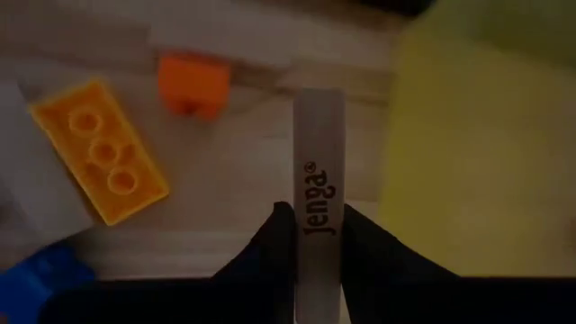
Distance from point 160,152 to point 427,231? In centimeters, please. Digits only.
19.7
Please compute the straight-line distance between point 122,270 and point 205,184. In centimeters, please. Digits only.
6.6
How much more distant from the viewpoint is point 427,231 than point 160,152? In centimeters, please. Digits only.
5.8
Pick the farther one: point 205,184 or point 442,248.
point 442,248
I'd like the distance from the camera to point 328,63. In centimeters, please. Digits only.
19.0
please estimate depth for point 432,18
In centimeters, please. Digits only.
20.1
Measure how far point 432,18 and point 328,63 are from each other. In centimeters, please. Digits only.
8.3
